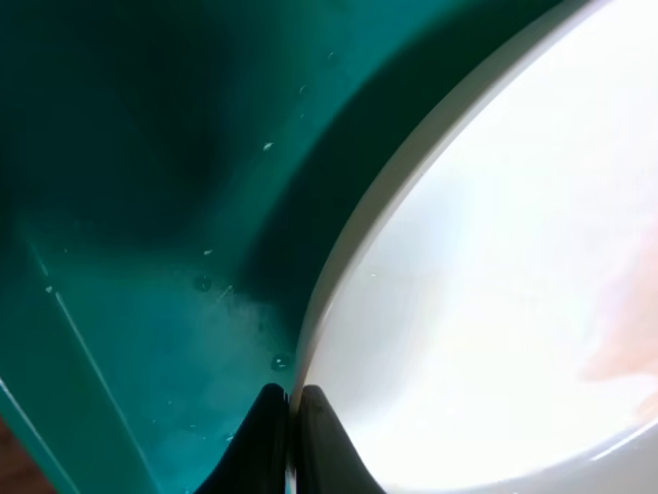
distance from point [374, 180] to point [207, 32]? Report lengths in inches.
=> Approx. 2 inches
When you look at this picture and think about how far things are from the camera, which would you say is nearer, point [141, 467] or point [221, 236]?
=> Point [221, 236]
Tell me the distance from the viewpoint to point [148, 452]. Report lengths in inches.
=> Approx. 5 inches
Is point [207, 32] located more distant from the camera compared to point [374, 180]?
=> No
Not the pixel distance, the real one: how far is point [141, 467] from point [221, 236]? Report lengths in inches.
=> Approx. 3 inches
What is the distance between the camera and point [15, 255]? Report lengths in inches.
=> Approx. 3 inches
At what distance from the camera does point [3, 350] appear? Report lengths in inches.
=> Approx. 3 inches
